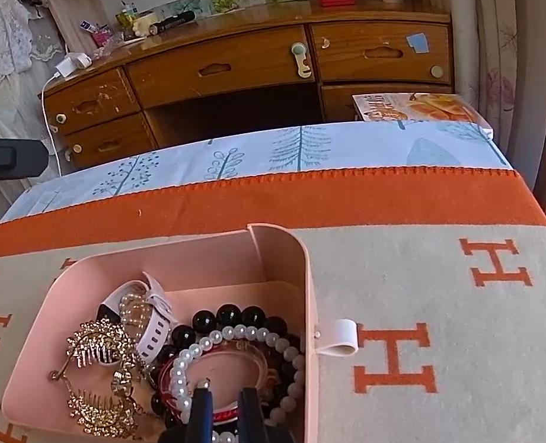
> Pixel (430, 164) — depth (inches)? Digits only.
12.6
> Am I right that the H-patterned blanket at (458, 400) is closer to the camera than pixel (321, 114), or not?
Yep.
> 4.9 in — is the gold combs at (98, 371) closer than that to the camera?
Nope.
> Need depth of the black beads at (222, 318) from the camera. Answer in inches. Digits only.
8.2
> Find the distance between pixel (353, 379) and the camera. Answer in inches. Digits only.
7.0
